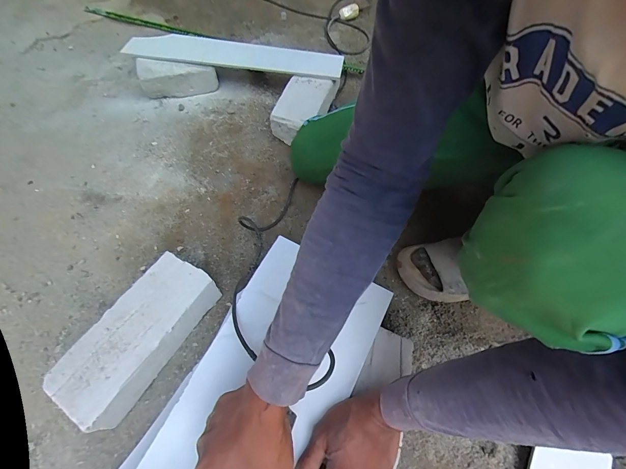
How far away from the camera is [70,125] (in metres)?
0.802

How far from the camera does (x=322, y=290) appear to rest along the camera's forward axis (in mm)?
286

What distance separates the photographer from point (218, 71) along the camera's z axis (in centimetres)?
85.9

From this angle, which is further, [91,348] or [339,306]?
[91,348]

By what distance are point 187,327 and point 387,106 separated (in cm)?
47.0

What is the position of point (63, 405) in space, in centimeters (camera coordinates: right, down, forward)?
(-35.4, 24.2, 41.7)

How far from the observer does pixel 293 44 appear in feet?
3.482

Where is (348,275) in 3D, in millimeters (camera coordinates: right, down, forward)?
(35, 41, 288)

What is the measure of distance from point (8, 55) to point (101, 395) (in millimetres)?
1186

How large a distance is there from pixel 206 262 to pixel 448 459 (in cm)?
52.9

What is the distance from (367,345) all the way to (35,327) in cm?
60.3

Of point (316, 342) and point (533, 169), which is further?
point (316, 342)

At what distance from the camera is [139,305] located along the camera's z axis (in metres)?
0.480

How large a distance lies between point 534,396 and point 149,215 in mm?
709

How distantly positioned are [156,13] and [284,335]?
1.407m

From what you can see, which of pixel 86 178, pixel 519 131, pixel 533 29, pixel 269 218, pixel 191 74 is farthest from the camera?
pixel 191 74

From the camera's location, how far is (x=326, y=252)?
28.8cm

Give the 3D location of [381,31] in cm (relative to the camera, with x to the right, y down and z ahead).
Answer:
(5.0, -14.9, 21.5)

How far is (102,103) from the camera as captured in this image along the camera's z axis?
85.0 cm

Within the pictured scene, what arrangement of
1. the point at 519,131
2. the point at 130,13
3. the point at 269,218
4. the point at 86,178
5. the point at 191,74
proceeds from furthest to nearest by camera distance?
the point at 130,13 > the point at 191,74 > the point at 86,178 > the point at 269,218 > the point at 519,131

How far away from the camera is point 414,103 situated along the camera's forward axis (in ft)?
0.727

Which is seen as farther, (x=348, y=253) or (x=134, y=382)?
(x=134, y=382)

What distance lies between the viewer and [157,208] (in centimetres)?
66.9
